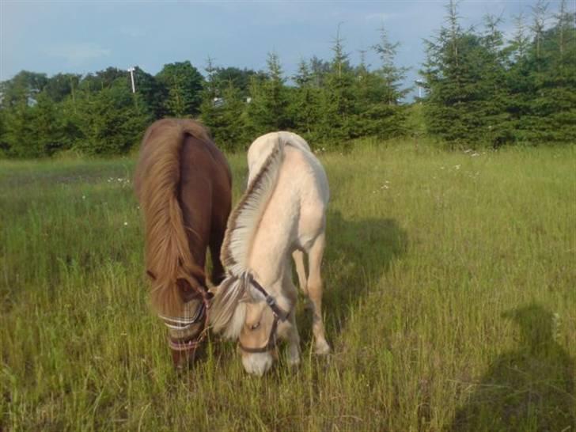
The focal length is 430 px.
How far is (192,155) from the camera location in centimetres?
327

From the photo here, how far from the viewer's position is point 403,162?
10.1m

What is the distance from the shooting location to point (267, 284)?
2.72m

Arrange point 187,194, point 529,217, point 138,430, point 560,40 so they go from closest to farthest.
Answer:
point 138,430 < point 187,194 < point 529,217 < point 560,40

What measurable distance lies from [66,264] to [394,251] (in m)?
3.55

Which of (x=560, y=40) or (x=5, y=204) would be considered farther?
(x=560, y=40)

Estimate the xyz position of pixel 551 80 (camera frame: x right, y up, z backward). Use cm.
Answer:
(666, 342, -1084)

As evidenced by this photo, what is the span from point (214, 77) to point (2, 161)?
26.9 ft

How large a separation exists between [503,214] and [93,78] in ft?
95.1

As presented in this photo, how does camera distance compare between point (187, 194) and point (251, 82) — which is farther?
point (251, 82)

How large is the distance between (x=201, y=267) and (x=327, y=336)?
3.99ft

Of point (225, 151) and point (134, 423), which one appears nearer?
point (134, 423)

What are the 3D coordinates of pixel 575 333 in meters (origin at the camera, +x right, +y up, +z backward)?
(2.04, -0.83, -3.05)

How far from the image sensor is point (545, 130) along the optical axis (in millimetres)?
11047

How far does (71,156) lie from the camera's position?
1584 centimetres

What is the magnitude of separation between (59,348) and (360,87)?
12.2 meters

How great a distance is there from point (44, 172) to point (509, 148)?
39.8 feet

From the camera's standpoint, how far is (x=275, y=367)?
2.85 metres

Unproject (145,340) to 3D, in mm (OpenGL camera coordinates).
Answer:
(-1032, -905, -3121)

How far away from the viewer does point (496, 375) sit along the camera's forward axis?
109 inches

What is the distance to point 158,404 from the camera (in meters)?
2.60

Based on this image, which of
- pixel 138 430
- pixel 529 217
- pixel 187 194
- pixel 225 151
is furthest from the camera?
pixel 225 151

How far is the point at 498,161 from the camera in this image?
377 inches
